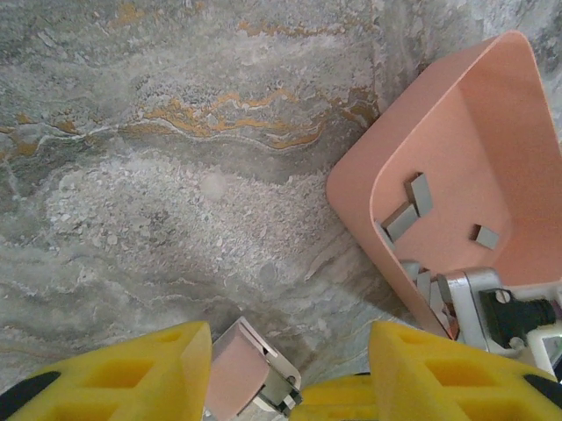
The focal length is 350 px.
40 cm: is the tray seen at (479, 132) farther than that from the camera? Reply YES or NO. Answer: NO
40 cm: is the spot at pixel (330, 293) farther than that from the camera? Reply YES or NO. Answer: NO
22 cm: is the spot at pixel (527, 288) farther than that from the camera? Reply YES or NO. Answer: NO
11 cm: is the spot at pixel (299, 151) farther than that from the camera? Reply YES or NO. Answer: YES
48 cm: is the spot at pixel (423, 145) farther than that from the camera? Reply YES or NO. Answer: NO
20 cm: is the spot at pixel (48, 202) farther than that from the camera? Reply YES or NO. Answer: NO
